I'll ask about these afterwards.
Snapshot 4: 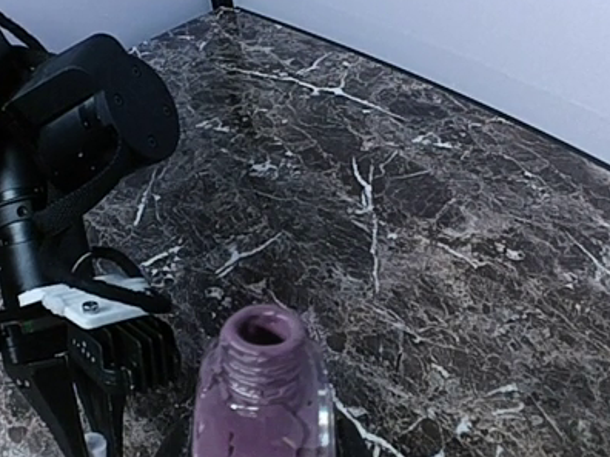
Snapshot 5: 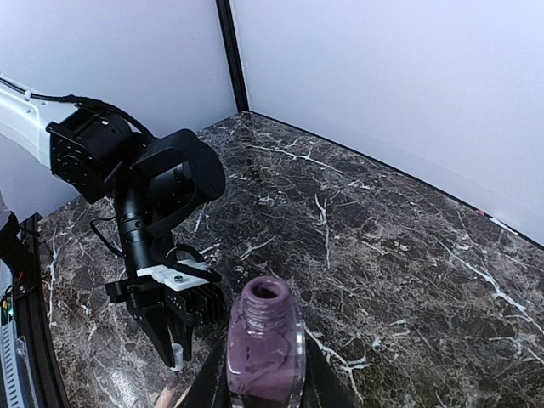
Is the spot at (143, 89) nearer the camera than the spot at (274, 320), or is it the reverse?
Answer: The spot at (274, 320).
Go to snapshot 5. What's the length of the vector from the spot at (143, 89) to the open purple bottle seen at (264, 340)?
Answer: 812 mm.
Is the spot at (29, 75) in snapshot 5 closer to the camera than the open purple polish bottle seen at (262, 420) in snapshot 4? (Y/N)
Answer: N.
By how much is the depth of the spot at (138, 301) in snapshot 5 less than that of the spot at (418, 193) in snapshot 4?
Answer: 261 mm.
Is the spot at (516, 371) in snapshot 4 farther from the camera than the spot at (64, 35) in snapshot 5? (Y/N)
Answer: N.
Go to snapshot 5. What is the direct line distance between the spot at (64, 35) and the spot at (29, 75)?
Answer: 130 mm.
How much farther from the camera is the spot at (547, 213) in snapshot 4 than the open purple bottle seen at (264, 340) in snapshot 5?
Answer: 390 mm.
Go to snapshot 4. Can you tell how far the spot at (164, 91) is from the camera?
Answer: 258 mm.
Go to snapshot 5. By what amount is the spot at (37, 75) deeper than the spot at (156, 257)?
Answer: 251 mm.
